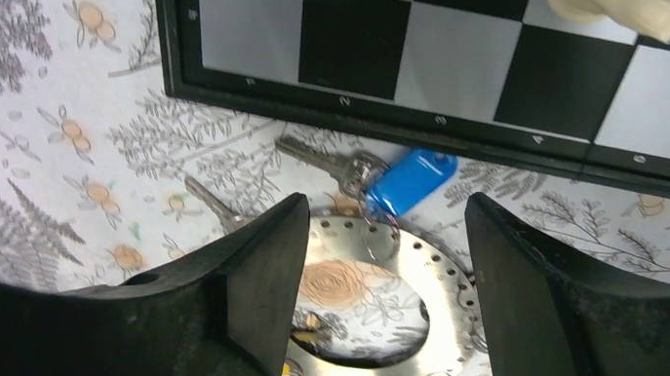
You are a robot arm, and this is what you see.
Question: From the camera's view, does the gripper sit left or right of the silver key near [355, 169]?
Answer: right

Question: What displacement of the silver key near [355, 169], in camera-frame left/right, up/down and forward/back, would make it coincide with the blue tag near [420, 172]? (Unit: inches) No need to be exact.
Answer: right: 1 inch; down: 0 inches; back: 0 inches

